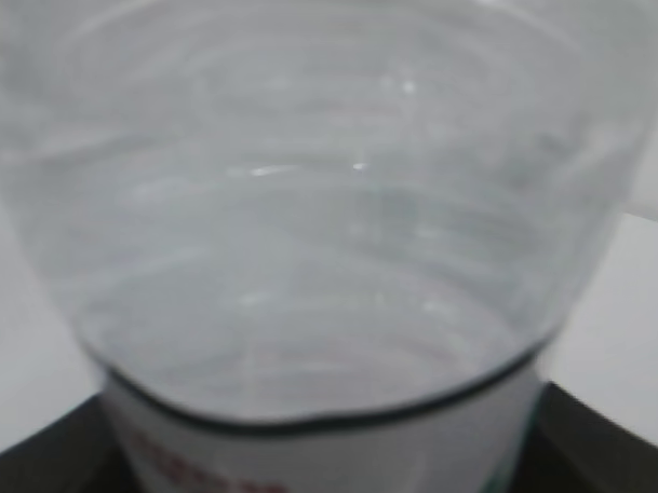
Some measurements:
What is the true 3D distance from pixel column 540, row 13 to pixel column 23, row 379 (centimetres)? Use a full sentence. The 3D distance between pixel column 540, row 13 and pixel column 23, row 379 comes to 39.5 centimetres.
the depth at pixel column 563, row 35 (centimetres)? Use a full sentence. The estimated depth of pixel column 563, row 35 from the camera is 37.3 centimetres.
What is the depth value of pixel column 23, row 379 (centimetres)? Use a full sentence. The range from the camera to pixel column 23, row 379 is 26.2 centimetres.
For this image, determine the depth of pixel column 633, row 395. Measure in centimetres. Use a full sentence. Along the camera's viewing axis, pixel column 633, row 395 is 26.9 centimetres out.
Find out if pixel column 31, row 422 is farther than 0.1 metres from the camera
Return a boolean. true
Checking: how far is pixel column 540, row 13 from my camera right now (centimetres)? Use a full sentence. From where the picture was taken, pixel column 540, row 13 is about 37.6 centimetres away.
